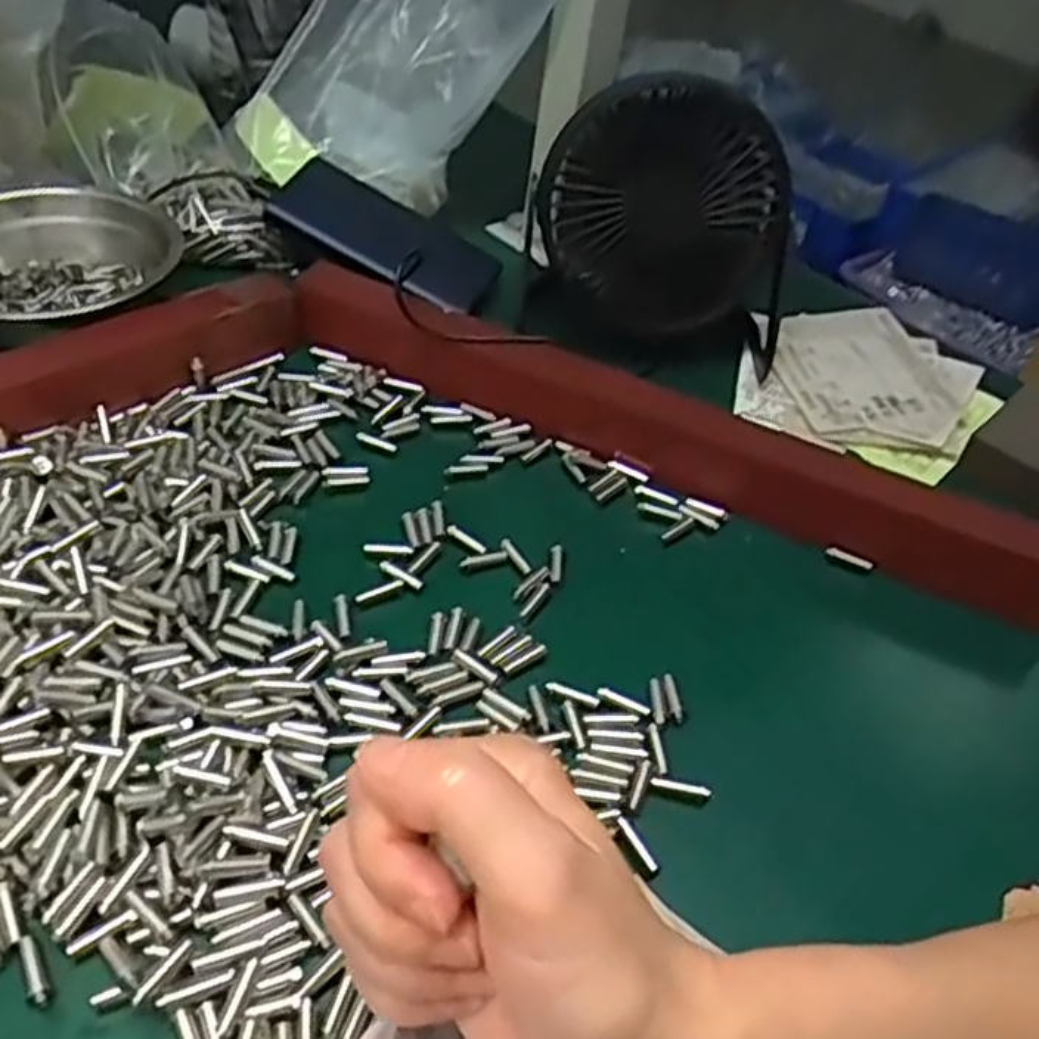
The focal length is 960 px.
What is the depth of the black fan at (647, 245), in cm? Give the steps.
Opposite edges: (665, 71), (665, 344)
Actual size ≈ 15.2 cm
Apparent size = 344 - 71 = 273 px
Depth = focal length · actual size / apparent size = 960 · 15.2 / 273 = 53.5 cm
